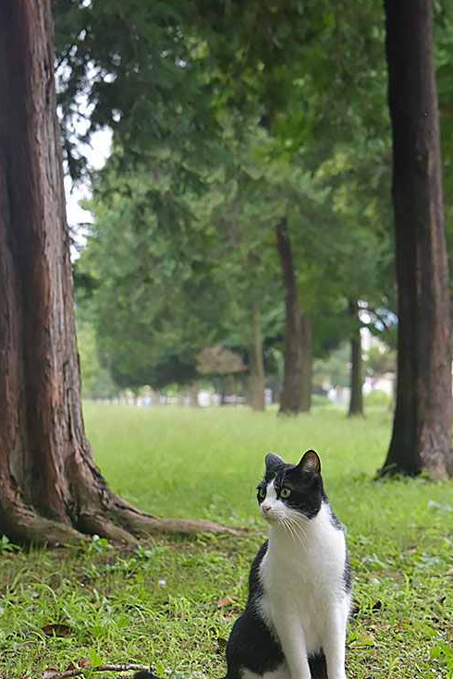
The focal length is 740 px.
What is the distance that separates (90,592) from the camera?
4710mm

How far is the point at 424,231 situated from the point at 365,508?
383 centimetres

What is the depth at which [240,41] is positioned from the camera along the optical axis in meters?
9.77

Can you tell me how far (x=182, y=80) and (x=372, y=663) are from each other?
23.8ft

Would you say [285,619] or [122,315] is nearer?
[285,619]

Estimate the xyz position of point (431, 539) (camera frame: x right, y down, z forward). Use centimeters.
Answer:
(172, 169, 614)

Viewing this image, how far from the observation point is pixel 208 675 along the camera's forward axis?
135 inches

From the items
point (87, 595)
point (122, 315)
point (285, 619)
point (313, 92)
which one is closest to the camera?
point (285, 619)

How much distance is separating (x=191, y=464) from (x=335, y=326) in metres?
16.7

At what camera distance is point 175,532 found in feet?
19.6

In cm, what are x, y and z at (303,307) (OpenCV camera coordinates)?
(259, -108, 2465)

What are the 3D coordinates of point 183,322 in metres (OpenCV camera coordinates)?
(-1.58, -0.61, 27.16)

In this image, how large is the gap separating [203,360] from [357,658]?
32077 millimetres

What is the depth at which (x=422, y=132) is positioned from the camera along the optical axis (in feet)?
30.7

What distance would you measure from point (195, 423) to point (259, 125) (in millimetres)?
8918

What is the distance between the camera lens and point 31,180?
5.87 meters

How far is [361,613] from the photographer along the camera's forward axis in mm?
4315

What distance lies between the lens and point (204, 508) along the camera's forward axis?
7620 mm

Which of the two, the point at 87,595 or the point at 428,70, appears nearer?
the point at 87,595

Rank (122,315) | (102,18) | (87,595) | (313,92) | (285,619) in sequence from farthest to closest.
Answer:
(122,315)
(313,92)
(102,18)
(87,595)
(285,619)

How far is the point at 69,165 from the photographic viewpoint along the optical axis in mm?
9602

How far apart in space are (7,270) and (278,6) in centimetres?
530

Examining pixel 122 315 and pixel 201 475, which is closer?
pixel 201 475
